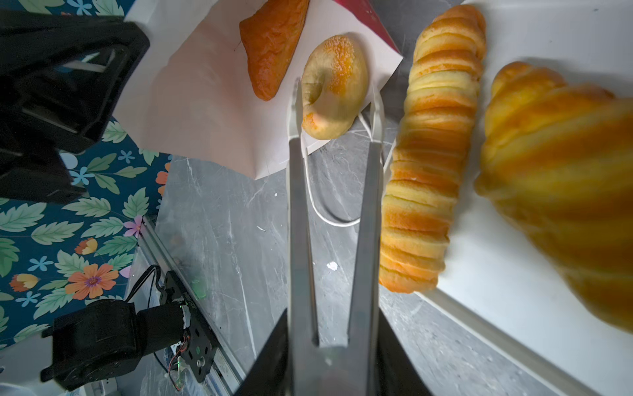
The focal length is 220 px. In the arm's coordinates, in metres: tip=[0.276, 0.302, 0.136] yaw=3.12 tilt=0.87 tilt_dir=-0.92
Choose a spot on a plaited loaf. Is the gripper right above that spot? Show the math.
Plaited loaf: pixel (431, 154)
Going straight down, the gripper lands at: (396, 283)
Offset right in the picture ≈ 0.030 m
Offset up in the picture ≈ 0.084 m
Picture right, in the arm's axes = (cos(yaw), sin(yaw)) = (cos(3.12), sin(3.12)) = (-1.000, 0.022)
Picture up, in the arm's axes = (-sin(yaw), cos(yaw)) = (-0.022, -1.000)
Move = offset right × picture right + offset up × picture up = 0.030 × (-1.000, 0.022) + 0.084 × (-0.022, -1.000) = (-0.032, -0.083) m
Target = tip + move = (0.276, 0.302) + (-0.032, -0.083) = (0.244, 0.219) m
Length of the move = √((-0.032)² + (-0.083)²) = 0.089 m
Lined up (within 0.02 m)? 0.089 ≥ 0.02, so no
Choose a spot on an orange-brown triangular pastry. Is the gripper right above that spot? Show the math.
Orange-brown triangular pastry: pixel (270, 45)
Going straight down, the gripper lands at: (396, 283)
Offset right in the picture ≈ -0.142 m
Offset up in the picture ≈ 0.251 m
Picture right, in the arm's axes = (cos(yaw), sin(yaw)) = (cos(3.12), sin(3.12)) = (-1.000, 0.022)
Picture up, in the arm's axes = (-sin(yaw), cos(yaw)) = (-0.022, -1.000)
Move = offset right × picture right + offset up × picture up = -0.142 × (-1.000, 0.022) + 0.251 × (-0.022, -1.000) = (0.136, -0.254) m
Target = tip + move = (0.276, 0.302) + (0.136, -0.254) = (0.412, 0.048) m
Length of the move = √(0.136² + (-0.254)²) = 0.288 m
Lined up (within 0.02 m)? 0.288 ≥ 0.02, so no
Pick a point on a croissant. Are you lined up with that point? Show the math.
Croissant: pixel (564, 172)
Going straight down, the gripper lands at: (396, 283)
Offset right in the picture ≈ 0.091 m
Offset up in the picture ≈ 0.060 m
Picture right, in the arm's axes = (cos(yaw), sin(yaw)) = (cos(3.12), sin(3.12)) = (-1.000, 0.022)
Picture up, in the arm's axes = (-sin(yaw), cos(yaw)) = (-0.022, -1.000)
Move = offset right × picture right + offset up × picture up = 0.091 × (-1.000, 0.022) + 0.060 × (-0.022, -1.000) = (-0.092, -0.058) m
Target = tip + move = (0.276, 0.302) + (-0.092, -0.058) = (0.184, 0.244) m
Length of the move = √((-0.092)² + (-0.058)²) = 0.109 m
Lined up (within 0.02 m)? 0.109 ≥ 0.02, so no
